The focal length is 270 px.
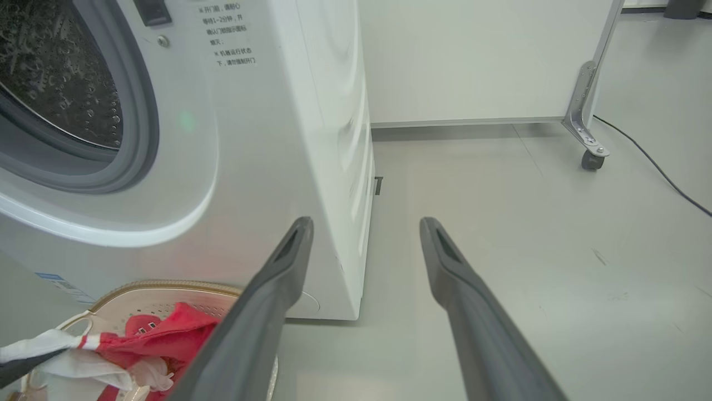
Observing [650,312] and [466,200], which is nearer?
[650,312]

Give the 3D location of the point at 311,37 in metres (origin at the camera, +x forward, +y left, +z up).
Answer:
(0.251, 0.041, 0.174)

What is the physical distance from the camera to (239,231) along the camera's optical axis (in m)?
0.320

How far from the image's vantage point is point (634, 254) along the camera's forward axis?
50.0 centimetres

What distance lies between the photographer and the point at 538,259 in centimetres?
52.5

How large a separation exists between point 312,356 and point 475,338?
1.455ft

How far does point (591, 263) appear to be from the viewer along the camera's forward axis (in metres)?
0.501

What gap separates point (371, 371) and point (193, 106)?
0.418 metres

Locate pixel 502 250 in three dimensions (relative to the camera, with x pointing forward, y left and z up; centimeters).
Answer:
(55.3, -30.2, -5.8)

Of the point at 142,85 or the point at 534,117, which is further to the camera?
the point at 534,117

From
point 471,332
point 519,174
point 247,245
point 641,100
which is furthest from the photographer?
point 641,100

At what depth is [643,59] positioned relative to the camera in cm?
127.5

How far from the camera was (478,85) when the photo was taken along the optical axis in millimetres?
751

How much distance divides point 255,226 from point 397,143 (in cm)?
74.6

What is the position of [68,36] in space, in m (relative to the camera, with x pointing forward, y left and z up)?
(0.244, 0.282, 0.184)

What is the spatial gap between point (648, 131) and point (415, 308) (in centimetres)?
97.5

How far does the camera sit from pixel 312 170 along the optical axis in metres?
0.259

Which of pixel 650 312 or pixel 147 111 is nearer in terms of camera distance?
pixel 147 111

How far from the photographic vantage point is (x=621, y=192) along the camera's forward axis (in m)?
0.624

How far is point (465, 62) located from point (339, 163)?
0.595 m

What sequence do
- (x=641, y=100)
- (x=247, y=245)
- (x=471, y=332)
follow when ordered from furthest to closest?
1. (x=641, y=100)
2. (x=247, y=245)
3. (x=471, y=332)

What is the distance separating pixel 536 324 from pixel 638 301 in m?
0.187

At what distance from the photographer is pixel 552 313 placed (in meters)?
0.444
